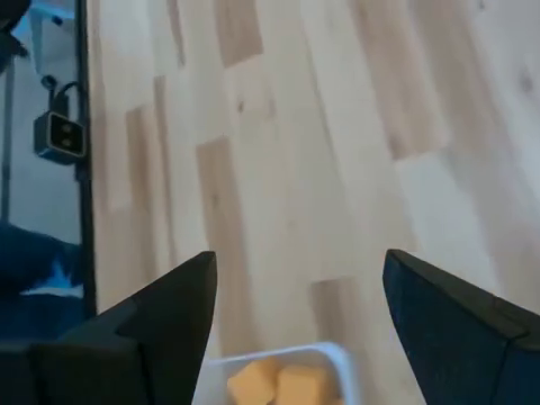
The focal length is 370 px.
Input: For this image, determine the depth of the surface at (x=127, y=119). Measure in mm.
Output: 414 millimeters
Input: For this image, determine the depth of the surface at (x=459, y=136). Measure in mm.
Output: 273 millimeters
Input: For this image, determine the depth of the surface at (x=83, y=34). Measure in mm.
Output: 478 millimeters
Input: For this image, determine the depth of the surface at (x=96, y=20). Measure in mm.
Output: 473 millimeters
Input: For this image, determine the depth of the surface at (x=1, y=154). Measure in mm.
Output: 1934 millimeters
